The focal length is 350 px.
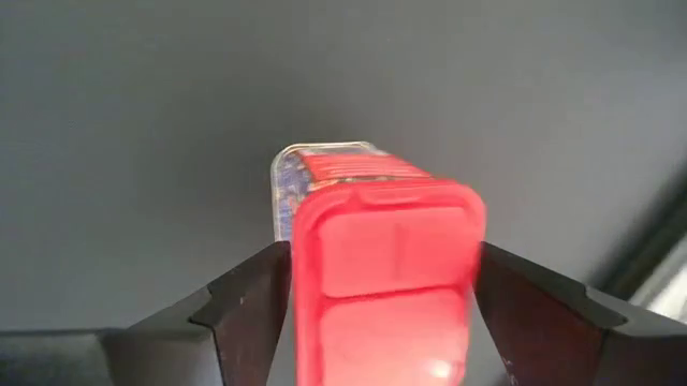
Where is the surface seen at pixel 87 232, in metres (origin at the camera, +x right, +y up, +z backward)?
(-0.104, -0.015, -0.140)

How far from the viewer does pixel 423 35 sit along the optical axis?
15.3 centimetres

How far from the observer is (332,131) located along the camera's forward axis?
0.155 metres

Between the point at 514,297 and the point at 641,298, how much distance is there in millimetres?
205

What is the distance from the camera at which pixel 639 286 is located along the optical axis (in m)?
0.216

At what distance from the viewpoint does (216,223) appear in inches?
6.02

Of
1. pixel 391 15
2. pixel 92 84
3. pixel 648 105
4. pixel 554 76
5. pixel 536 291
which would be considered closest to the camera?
pixel 536 291

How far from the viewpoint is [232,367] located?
0.230ft

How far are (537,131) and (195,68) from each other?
16.6 cm

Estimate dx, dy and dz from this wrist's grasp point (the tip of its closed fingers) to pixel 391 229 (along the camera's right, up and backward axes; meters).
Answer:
(0.000, 0.010, 0.027)

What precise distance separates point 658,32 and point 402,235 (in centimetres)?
20.7

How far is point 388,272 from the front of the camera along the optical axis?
0.276 feet

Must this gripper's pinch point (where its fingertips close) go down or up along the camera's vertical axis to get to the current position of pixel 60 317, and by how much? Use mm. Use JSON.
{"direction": "down", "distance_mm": 34}

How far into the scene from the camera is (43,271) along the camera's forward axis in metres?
0.140

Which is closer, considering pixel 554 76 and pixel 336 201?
pixel 336 201

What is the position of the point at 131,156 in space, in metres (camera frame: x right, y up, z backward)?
(-0.084, 0.015, -0.137)

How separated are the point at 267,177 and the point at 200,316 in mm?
95

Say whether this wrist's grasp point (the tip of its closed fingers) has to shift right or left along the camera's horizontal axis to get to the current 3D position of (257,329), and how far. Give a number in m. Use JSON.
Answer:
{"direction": "left", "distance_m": 0.031}

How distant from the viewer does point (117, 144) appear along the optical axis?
13.4 centimetres

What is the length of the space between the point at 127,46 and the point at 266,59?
50 mm

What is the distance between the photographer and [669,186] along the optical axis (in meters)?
0.218

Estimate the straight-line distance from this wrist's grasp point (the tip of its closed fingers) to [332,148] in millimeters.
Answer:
60

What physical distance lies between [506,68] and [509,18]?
2.2cm

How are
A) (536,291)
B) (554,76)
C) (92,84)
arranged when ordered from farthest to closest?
(554,76), (92,84), (536,291)

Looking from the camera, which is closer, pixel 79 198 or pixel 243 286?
pixel 243 286

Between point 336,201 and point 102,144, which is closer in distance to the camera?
point 336,201

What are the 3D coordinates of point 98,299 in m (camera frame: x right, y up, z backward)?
(-0.106, -0.045, -0.149)
